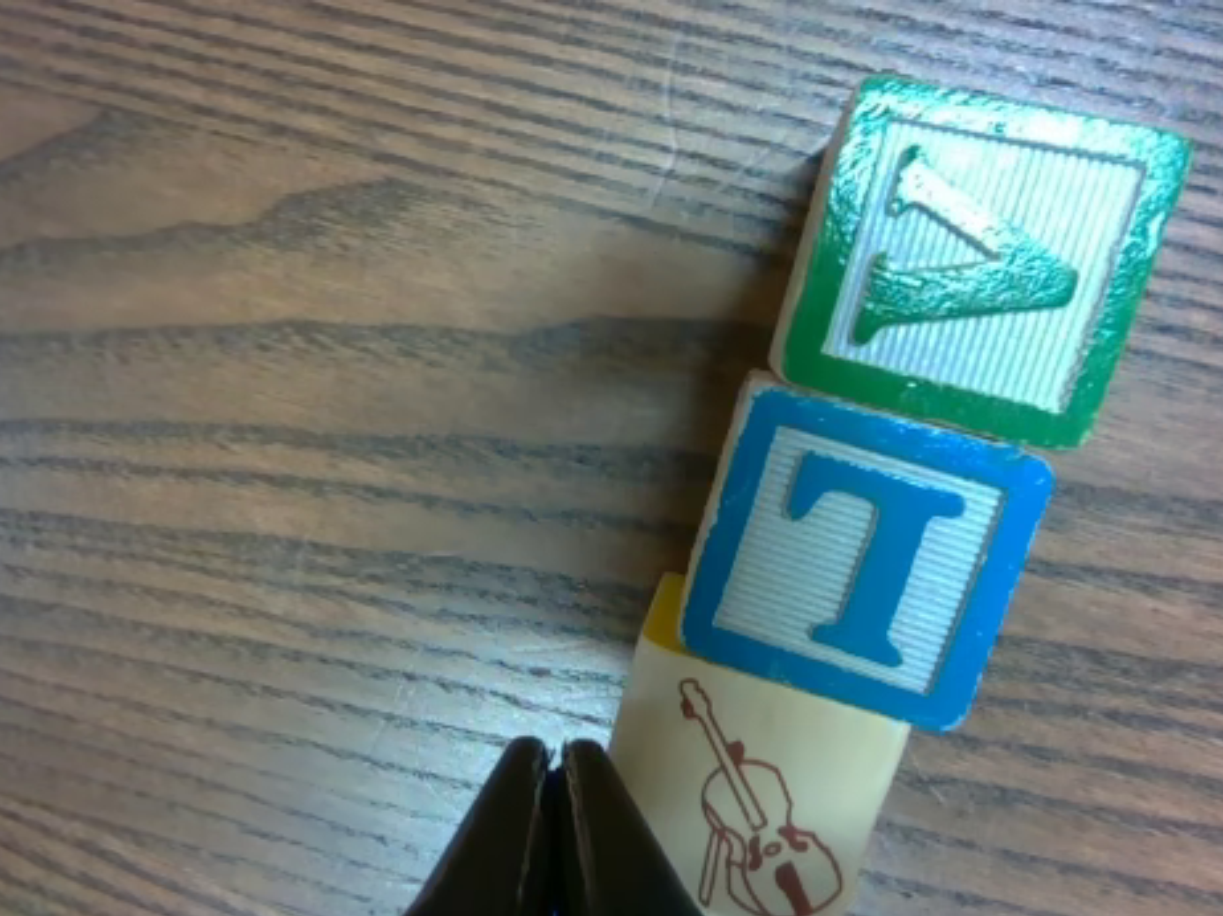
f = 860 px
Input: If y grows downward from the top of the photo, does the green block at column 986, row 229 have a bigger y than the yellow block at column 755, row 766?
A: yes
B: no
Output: B: no
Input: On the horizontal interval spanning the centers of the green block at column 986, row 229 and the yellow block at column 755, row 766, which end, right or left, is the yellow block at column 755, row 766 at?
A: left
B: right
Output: A: left
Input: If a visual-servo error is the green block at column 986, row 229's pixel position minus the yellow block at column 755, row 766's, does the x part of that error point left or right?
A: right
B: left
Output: A: right
